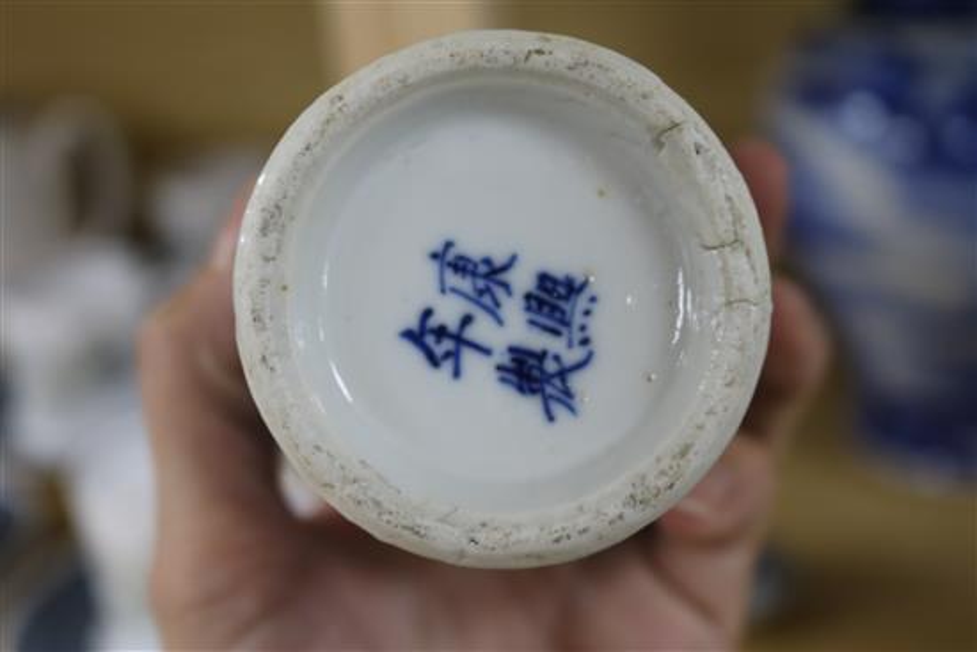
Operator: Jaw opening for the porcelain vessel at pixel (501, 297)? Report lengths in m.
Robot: Around 0.075 m
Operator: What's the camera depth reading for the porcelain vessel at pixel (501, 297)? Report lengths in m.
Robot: Around 0.232 m
